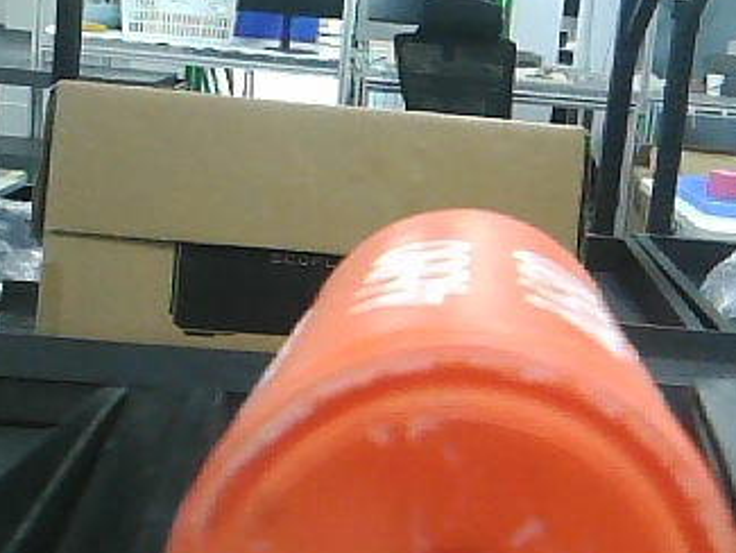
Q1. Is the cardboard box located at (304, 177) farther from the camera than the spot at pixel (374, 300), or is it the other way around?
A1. the cardboard box located at (304, 177)

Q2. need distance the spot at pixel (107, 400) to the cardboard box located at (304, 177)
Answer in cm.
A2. approximately 85.8 cm

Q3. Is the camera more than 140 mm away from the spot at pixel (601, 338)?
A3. no

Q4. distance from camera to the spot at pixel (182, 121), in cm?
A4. approximately 94.5 cm

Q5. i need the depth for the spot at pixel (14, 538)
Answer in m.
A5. approximately 0.086 m

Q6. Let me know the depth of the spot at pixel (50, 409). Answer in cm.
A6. approximately 97.9 cm

